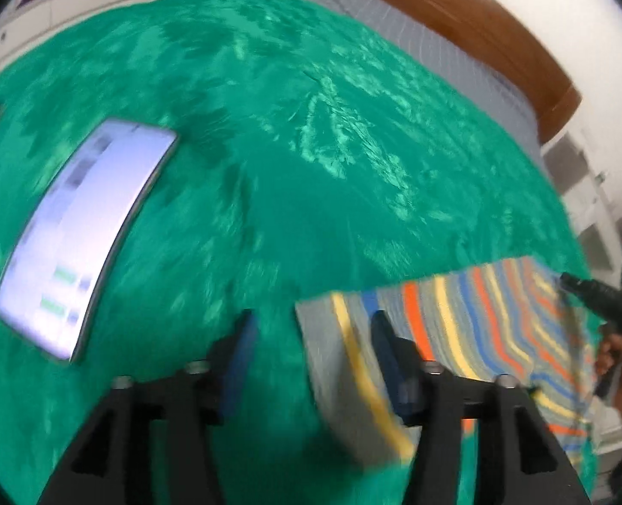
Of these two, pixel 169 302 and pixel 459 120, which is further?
pixel 459 120

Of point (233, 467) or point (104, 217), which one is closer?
point (233, 467)

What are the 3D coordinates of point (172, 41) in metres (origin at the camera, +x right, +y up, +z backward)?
(-0.151, 0.228, -0.186)

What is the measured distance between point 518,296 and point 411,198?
165mm

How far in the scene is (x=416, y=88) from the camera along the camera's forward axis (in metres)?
0.402

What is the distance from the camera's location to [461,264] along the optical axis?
189mm

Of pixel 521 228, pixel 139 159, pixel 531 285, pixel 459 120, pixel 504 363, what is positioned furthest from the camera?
pixel 459 120

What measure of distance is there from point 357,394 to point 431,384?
57mm

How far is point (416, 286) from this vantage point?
158 mm

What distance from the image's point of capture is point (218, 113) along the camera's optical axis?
0.158m

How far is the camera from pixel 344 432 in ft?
0.341

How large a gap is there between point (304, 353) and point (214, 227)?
77 millimetres

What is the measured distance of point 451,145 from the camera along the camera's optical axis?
12.31 inches

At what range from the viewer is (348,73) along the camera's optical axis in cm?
29.5

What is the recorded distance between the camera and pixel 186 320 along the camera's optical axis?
0.342 ft

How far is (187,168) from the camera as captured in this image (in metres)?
0.136

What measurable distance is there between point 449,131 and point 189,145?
1.243 feet

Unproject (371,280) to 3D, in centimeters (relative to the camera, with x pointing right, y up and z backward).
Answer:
(3.5, -1.6, -14.8)

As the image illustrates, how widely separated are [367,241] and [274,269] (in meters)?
0.062

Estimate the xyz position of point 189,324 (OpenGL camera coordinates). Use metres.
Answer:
(-0.053, -0.032, -0.104)

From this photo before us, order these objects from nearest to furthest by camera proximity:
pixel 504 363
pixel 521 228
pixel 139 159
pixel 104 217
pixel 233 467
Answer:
1. pixel 233 467
2. pixel 104 217
3. pixel 139 159
4. pixel 504 363
5. pixel 521 228

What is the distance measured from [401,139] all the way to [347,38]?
39.3 cm

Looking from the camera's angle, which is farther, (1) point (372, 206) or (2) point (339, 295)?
(1) point (372, 206)
